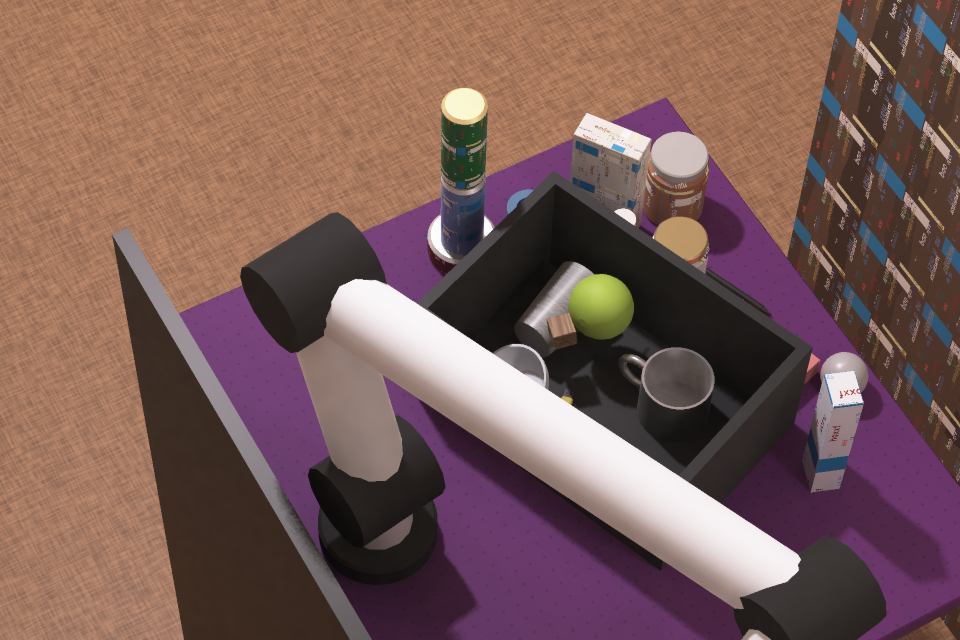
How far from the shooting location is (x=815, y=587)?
8.267 ft

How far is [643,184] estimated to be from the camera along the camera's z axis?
10.136 ft

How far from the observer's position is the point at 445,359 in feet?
8.464

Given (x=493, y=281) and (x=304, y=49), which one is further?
(x=304, y=49)

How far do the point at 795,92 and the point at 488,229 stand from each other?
146.4cm

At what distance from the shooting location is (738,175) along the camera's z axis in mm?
4352

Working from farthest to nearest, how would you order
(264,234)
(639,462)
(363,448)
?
(264,234), (363,448), (639,462)

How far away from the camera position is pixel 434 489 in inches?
110.83

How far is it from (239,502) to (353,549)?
0.464ft

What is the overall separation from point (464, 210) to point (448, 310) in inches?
5.35

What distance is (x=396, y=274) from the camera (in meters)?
3.128

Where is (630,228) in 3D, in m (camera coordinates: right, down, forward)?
(0.176, -0.107, 2.965)

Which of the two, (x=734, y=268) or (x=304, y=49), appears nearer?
(x=734, y=268)

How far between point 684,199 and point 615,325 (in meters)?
0.232

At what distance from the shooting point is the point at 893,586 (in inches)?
114.45

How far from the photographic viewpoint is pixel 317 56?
14.682 ft

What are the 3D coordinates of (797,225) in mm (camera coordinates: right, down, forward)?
(473, -141, 3774)
